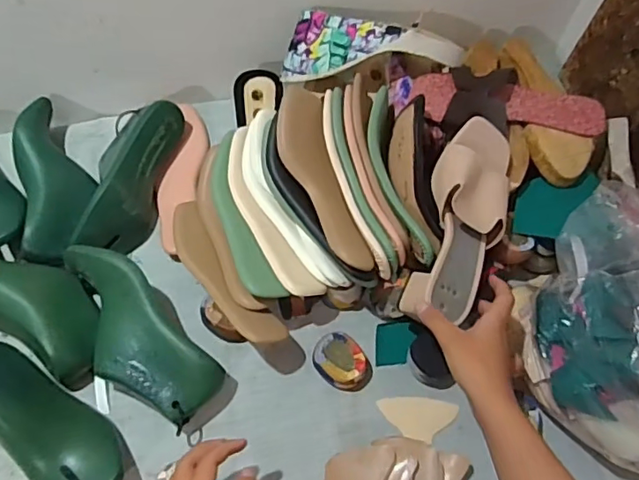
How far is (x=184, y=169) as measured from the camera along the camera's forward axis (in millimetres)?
733

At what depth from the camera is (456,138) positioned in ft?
1.935

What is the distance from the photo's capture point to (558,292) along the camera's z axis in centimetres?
54.3

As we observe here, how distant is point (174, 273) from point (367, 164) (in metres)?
0.277

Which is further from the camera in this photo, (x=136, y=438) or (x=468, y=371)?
(x=136, y=438)

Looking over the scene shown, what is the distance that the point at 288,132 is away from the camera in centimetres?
61.4

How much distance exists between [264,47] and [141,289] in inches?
14.96

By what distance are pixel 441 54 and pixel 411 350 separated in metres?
0.363

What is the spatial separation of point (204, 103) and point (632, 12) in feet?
1.907

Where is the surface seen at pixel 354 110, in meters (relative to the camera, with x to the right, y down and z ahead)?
(0.042, -0.152, 0.634)

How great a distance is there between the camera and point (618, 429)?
1.687 feet

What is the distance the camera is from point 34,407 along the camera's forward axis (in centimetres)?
52.8

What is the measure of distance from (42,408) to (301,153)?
36.6 centimetres

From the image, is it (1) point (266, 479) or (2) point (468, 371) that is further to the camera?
(1) point (266, 479)

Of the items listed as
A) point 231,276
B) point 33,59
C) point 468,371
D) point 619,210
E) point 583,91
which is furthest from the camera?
point 583,91

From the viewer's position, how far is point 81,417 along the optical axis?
0.549 m

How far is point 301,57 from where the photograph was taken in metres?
0.672

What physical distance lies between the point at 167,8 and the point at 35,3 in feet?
0.473

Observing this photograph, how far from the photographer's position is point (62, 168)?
68.9 cm

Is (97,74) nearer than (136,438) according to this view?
No

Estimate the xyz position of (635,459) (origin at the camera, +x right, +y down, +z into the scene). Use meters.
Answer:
(0.310, 0.215, 0.514)

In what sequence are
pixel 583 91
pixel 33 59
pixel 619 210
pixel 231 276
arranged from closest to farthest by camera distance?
pixel 619 210 < pixel 231 276 < pixel 33 59 < pixel 583 91

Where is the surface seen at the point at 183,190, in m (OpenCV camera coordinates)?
(-0.180, -0.066, 0.728)
